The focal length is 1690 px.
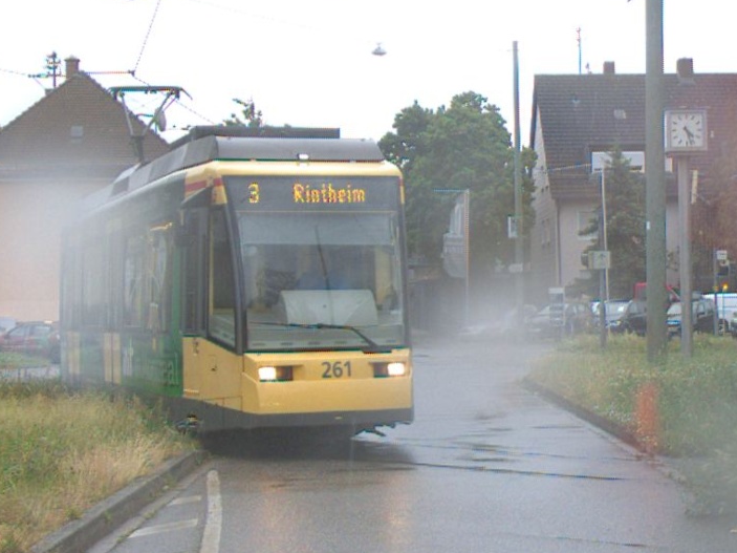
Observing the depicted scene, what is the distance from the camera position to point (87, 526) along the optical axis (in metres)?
10.9

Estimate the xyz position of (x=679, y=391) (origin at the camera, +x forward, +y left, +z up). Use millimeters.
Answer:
(18962, -3522, -1248)

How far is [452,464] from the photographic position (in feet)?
53.0

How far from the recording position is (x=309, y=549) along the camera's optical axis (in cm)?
1069

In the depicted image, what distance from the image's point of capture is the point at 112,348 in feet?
29.4

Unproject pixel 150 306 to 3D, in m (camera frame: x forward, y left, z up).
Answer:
(8.98, 1.14, -0.15)

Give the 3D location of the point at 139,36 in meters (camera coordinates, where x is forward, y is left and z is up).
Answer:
(8.88, 1.18, 1.18)

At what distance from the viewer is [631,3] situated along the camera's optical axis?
2774 cm

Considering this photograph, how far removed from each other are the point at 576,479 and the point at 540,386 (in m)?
17.5

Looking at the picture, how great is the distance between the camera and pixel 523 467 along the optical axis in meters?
15.7

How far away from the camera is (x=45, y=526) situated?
10693 millimetres

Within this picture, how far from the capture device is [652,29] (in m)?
26.1

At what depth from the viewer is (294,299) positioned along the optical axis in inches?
698
